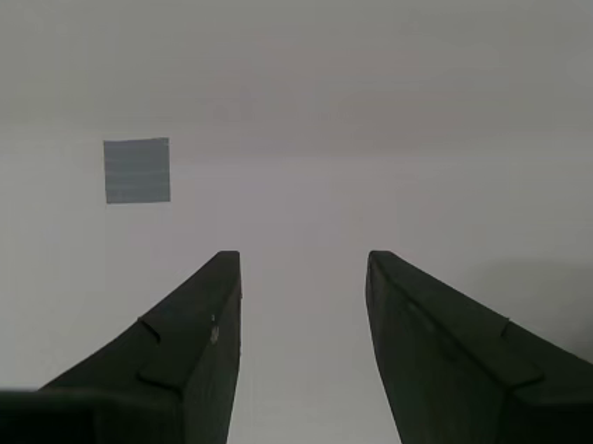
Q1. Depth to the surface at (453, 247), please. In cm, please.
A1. roughly 24.5cm

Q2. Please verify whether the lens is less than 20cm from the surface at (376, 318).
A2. yep

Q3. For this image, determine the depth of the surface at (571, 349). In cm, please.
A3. roughly 25.9cm

